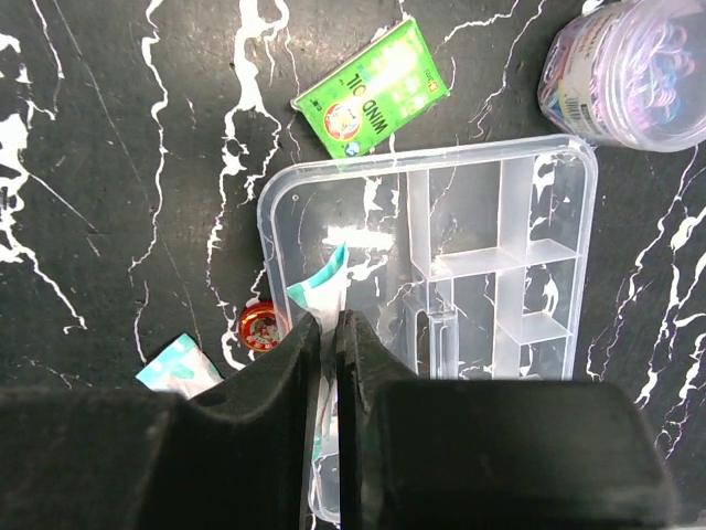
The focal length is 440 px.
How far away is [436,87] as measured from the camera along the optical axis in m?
0.177

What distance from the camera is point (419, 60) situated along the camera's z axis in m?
0.171

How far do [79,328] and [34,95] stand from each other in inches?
4.06

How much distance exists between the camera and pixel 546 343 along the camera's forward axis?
0.864ft

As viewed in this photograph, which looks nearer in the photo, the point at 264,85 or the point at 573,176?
the point at 264,85

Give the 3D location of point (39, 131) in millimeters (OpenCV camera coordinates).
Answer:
(-127, -55, 173)

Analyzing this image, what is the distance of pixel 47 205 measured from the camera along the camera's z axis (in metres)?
0.183

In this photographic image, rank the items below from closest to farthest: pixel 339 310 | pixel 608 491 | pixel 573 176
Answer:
pixel 608 491 → pixel 339 310 → pixel 573 176

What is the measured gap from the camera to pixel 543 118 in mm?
213

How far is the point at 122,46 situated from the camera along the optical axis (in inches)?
6.64

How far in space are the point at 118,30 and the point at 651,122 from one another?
21.0 centimetres

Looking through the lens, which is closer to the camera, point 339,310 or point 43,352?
point 339,310

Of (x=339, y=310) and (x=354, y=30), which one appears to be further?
(x=354, y=30)

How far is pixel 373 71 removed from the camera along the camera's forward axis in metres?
0.170

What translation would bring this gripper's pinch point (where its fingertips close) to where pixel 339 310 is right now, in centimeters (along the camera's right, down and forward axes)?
(0.3, -0.2, 0.2)

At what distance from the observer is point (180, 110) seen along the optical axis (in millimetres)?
181

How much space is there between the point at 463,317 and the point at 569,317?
0.055m

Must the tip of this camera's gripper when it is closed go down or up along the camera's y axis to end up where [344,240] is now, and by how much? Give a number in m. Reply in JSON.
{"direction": "up", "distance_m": 0.031}

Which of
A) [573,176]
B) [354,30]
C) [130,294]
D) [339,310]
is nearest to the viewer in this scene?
[339,310]

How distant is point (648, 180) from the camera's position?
23.7 cm

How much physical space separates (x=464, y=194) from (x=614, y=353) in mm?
158

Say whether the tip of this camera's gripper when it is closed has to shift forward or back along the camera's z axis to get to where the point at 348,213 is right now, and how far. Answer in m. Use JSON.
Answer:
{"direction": "forward", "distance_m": 0.061}

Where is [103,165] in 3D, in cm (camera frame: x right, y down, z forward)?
(-10.6, -4.4, 18.2)

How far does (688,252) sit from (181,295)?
0.292m

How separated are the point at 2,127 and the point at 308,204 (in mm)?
125

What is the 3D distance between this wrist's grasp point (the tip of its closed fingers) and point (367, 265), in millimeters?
77

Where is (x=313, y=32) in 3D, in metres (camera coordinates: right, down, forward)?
(-0.017, -0.099, 0.180)
